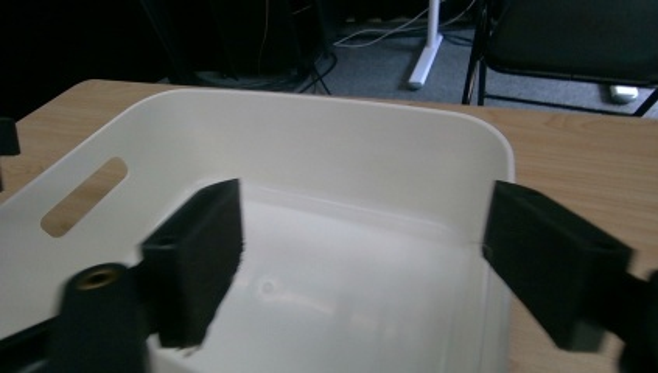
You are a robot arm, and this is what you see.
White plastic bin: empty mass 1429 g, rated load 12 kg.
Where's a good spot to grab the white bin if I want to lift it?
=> By the handle cutout
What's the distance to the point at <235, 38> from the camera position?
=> roughly 1395 millimetres
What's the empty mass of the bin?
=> 1429 g
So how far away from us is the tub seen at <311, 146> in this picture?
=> roughly 259 millimetres
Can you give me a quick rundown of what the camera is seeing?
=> Two black gripper fingers are open over a white plastic bin that looks empty, sitting on a light wood tabletop. Behind the table there's a dark chair, a white metal leg and some loose cables on a grey carpeted floor.
